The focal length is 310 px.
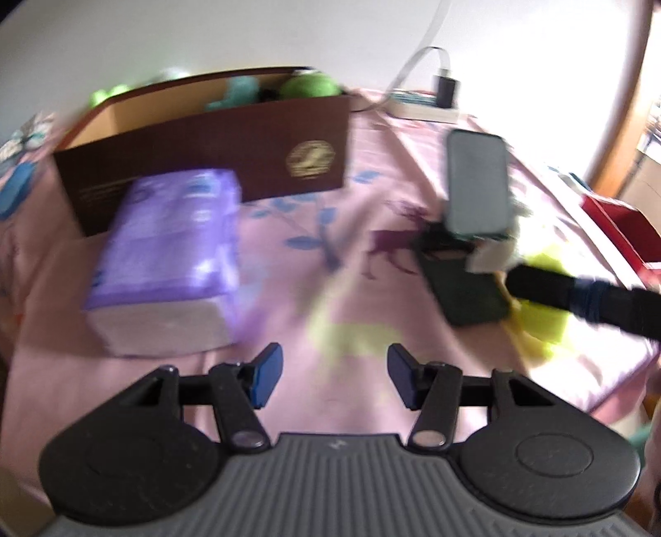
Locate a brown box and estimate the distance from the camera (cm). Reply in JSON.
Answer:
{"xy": [215, 141], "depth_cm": 24.0}

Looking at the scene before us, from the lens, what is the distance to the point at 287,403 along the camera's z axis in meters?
0.177

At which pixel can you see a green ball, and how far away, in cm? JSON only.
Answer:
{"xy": [308, 85], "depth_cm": 26.0}

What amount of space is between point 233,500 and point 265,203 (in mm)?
305

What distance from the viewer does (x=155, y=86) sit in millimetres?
326

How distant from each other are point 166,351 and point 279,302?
0.305ft

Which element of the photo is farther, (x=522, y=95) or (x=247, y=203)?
(x=522, y=95)

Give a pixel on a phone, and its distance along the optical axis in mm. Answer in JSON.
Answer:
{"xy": [477, 182], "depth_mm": 217}

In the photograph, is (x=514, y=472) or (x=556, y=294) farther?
(x=556, y=294)

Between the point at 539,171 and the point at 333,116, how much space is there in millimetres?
443

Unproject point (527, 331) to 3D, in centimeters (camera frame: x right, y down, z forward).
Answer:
(15.3, 4.7, 21.8)

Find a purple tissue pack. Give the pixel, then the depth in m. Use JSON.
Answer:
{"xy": [174, 256], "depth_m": 0.170}

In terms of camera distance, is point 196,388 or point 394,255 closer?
point 196,388

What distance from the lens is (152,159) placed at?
226 millimetres

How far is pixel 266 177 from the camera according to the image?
0.296 metres

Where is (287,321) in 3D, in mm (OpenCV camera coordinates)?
(-39, 34, 219)

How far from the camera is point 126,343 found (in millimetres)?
165

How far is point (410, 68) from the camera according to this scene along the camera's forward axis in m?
0.673

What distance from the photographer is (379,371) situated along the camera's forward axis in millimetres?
198

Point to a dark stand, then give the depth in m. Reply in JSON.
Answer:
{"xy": [463, 285], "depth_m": 0.255}

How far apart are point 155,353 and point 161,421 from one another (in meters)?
0.150

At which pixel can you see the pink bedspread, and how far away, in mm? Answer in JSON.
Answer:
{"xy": [351, 256], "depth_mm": 271}

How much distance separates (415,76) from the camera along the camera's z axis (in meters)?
0.694
